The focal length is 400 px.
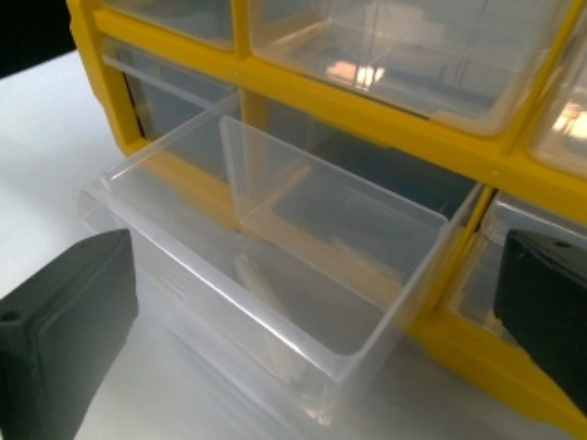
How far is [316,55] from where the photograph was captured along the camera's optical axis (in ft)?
0.54

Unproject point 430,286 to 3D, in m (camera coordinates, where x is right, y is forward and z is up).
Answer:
(0.062, 0.183, -0.030)

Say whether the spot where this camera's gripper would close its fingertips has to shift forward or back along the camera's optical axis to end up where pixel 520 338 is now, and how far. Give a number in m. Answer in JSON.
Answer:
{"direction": "back", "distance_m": 0.024}

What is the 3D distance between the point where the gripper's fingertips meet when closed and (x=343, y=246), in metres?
0.10

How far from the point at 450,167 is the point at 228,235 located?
6.32 inches

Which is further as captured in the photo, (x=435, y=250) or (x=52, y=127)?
(x=52, y=127)

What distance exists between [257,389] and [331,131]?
0.429ft

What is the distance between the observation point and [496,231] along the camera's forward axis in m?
0.14

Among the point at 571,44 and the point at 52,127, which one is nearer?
the point at 571,44

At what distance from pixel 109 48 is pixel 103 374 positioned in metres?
0.23

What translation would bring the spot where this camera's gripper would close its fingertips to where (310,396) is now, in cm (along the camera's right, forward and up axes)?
(0.0, -0.7, -3.9)

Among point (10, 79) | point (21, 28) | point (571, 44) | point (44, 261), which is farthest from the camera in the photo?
point (21, 28)

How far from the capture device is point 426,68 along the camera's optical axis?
0.459 feet

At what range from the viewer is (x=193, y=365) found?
0.20 m

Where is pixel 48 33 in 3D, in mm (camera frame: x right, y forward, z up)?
(-332, 524, 253)

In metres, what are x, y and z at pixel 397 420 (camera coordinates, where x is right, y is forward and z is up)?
(0.049, 0.188, -0.095)

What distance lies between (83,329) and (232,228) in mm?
198

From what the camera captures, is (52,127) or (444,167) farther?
(52,127)

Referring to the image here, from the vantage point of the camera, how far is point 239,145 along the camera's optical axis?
19.3cm

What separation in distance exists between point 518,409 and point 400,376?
0.05 metres

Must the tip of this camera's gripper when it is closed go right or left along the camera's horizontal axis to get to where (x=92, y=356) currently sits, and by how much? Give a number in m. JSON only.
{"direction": "left", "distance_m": 0.043}

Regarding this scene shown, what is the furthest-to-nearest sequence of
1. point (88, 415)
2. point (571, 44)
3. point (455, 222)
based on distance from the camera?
point (88, 415) → point (455, 222) → point (571, 44)

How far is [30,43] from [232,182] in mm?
480

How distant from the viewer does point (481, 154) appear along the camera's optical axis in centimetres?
13.6

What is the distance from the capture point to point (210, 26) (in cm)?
18.8

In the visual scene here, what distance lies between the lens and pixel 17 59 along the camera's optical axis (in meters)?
0.51

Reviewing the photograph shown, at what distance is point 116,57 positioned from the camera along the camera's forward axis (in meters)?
0.24
